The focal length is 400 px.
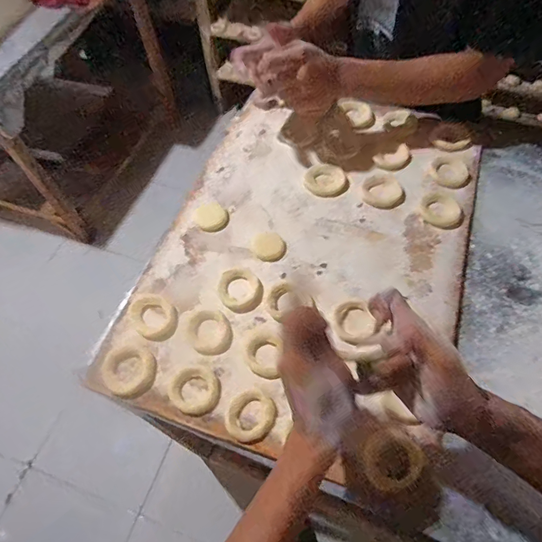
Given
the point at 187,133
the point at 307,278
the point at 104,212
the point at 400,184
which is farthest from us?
the point at 187,133

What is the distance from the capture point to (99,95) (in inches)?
72.60

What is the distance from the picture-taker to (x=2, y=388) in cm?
154.4

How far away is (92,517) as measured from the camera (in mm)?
1310

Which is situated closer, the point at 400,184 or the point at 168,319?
the point at 168,319

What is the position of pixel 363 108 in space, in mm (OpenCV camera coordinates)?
(167, -292, 719)

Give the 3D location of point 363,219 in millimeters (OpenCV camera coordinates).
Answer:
(140, -78, 605)

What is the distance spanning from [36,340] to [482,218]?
67.42 inches

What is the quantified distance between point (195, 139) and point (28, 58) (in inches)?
39.29

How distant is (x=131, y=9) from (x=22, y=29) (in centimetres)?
61.4

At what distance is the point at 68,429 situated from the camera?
1427 mm

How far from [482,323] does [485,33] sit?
0.417 meters

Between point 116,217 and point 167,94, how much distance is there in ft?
2.204

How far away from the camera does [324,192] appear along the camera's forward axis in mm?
628

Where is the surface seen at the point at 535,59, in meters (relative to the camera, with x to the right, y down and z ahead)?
(0.366, -0.292, 0.552)

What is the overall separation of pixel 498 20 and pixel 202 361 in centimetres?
61.1

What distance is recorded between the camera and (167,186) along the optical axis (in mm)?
1983

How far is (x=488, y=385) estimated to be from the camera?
0.488 meters

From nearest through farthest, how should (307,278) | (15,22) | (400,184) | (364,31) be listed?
(307,278)
(400,184)
(364,31)
(15,22)

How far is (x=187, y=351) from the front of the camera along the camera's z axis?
51.0 cm

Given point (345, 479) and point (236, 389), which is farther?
point (236, 389)

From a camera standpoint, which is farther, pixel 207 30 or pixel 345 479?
pixel 207 30

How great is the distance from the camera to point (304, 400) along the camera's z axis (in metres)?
0.348
